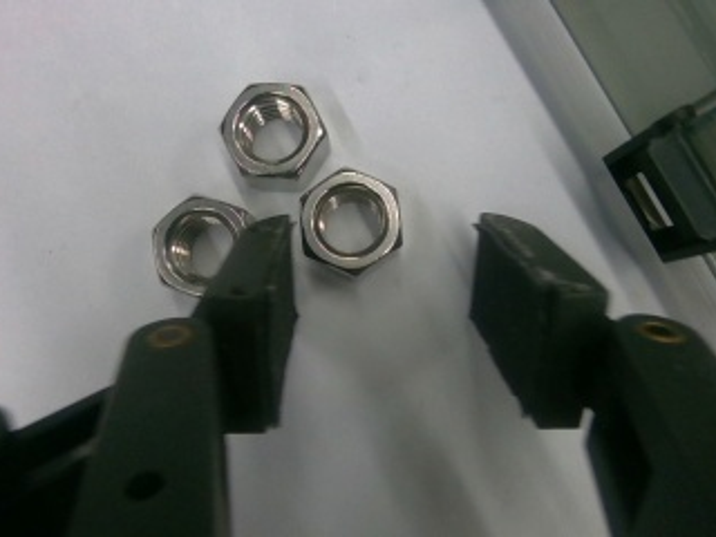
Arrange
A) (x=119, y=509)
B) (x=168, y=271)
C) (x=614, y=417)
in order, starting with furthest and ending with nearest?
(x=168, y=271) → (x=614, y=417) → (x=119, y=509)

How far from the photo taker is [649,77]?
9.6cm

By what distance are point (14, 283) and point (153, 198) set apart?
3.7 centimetres

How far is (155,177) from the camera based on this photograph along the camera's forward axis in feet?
0.367

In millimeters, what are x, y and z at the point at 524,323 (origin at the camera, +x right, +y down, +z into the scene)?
(27, 9, 78)

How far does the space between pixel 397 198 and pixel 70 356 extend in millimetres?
81

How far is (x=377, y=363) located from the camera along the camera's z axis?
10.9 cm

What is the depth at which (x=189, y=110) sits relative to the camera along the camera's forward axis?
0.371ft

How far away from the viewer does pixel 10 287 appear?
0.110 meters

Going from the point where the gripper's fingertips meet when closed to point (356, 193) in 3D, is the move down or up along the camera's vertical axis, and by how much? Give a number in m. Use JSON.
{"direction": "up", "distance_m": 0.023}

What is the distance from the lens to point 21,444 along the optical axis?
0.061m

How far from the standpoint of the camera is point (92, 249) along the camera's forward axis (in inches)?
4.35

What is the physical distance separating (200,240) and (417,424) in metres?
0.064

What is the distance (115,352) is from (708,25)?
0.422ft

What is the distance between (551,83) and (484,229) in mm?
46

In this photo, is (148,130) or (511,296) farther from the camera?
(148,130)

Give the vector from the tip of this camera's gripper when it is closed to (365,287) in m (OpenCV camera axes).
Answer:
(-0.005, -0.002, -0.002)

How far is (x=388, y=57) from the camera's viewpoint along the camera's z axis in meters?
0.114

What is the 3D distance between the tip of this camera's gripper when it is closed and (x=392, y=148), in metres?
0.034

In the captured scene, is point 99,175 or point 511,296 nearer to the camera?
point 511,296

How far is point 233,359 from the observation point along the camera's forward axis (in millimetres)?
72

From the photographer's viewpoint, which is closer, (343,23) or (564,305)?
(564,305)

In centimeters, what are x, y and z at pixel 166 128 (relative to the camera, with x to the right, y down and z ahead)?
(-4.5, -3.3, 11.3)

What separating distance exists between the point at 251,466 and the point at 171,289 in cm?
4.3

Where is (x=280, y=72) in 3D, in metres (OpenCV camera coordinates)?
(-0.018, -0.046, 0.114)

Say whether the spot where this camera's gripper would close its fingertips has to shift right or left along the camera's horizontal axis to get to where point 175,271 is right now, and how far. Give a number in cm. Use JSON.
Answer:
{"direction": "left", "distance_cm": 4.6}

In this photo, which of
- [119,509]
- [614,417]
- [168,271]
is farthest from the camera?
[168,271]
